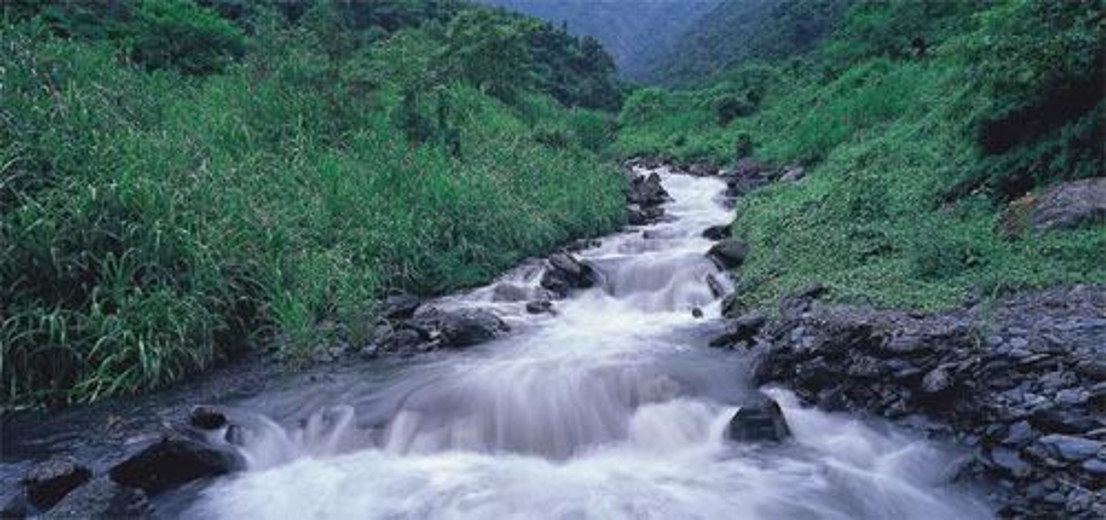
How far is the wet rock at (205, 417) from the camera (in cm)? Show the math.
Edges: (188, 416), (227, 419)
Real size ≈ 35.5 cm
Size in pixels = √((227 - 188)² + (419 - 416)²) = 39 px
Focal length ≈ 790 px
Depth = focal length · real size / size in pixels = 790 · 35.5 / 39 = 719.1 cm
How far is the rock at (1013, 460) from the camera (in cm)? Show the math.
Edges: (992, 448), (1029, 473)
Real size ≈ 31.4 cm
Size in pixels = √((1029 - 992)² + (473 - 448)²) = 45 px
Depth = focal length · real size / size in pixels = 790 · 31.4 / 45 = 551.2 cm
